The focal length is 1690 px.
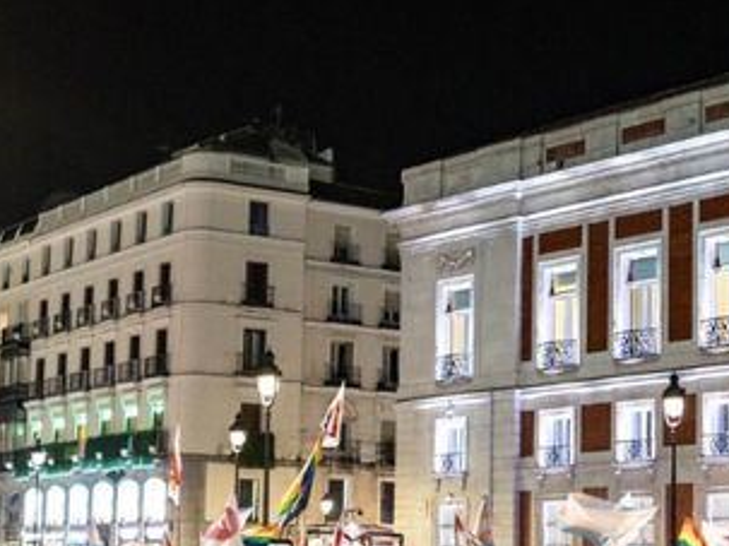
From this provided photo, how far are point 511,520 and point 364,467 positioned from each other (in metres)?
24.1

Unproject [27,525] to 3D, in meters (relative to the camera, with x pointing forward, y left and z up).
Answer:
(79.14, 15.58, -11.74)

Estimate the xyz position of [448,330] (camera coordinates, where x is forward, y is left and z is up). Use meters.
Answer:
(49.92, -2.49, -1.71)

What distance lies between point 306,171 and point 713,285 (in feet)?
107

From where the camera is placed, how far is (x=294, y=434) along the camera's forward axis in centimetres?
6983

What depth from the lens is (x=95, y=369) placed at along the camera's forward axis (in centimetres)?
7515

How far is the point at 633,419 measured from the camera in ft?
144

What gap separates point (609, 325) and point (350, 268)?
29245 millimetres

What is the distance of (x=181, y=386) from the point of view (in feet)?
224

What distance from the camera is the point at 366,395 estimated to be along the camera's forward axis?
7207 centimetres

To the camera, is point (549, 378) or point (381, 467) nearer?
point (549, 378)

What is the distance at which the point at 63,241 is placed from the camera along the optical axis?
3153 inches

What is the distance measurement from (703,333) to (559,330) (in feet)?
17.2

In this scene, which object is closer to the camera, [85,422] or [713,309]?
[713,309]

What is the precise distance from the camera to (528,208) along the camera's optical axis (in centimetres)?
4768

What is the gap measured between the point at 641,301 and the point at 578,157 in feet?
15.3

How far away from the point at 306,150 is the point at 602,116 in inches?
1306

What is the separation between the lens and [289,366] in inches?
2767

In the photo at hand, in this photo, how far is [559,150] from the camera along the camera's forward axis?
47325mm

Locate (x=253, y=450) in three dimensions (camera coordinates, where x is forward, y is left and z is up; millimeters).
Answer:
(62293, 4057, -6552)

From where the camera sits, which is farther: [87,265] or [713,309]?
[87,265]
